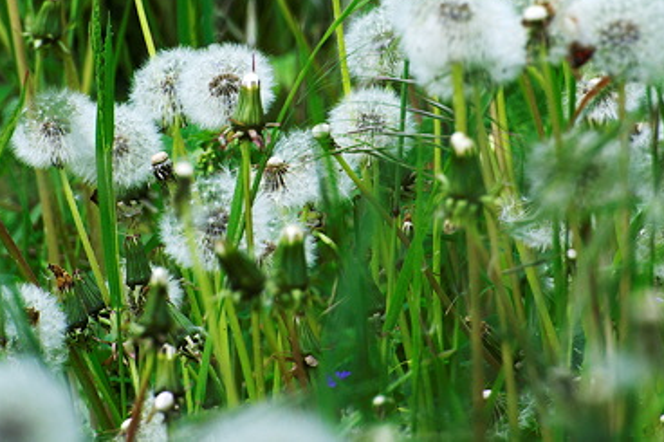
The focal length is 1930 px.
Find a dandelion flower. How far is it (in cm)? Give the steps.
Location: (462, 36)
Edge pixels: (403, 35), (525, 36)
Span in pixels = sqrt((525 - 403)^2 + (36 - 35)^2) = 122 px
True span ≈ 4.0 cm
Distance from the camera = focal length * true span / span in pixels = 1930 * 4.0 / 122 = 63.3 cm
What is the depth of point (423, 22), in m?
0.63
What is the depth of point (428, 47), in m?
0.62
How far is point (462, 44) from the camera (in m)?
0.62
